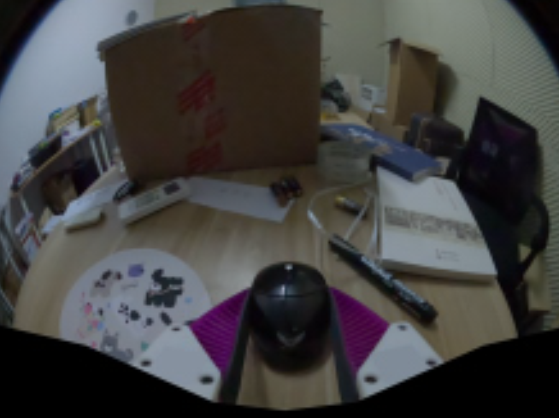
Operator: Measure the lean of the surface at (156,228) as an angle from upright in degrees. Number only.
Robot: 90
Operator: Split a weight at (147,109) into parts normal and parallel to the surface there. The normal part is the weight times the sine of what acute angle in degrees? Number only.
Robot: 1
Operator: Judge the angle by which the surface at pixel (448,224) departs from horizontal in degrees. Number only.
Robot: 1
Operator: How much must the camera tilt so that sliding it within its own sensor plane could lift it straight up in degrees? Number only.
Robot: 36
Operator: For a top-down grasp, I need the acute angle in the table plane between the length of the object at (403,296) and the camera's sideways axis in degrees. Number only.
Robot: 55
